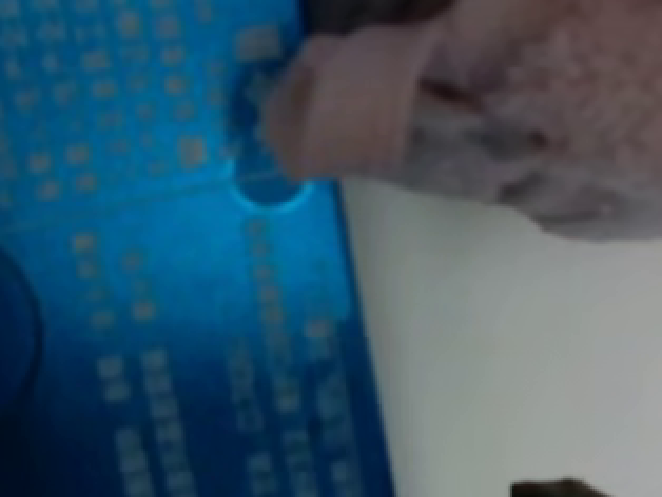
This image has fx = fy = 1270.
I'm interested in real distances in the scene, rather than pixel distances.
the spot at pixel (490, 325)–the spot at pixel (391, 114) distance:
8.2 cm
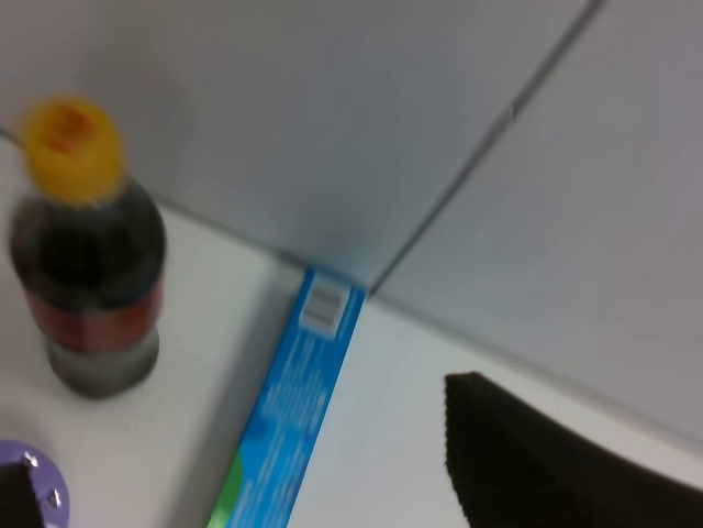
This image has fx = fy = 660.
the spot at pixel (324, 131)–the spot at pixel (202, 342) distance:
16.1 cm
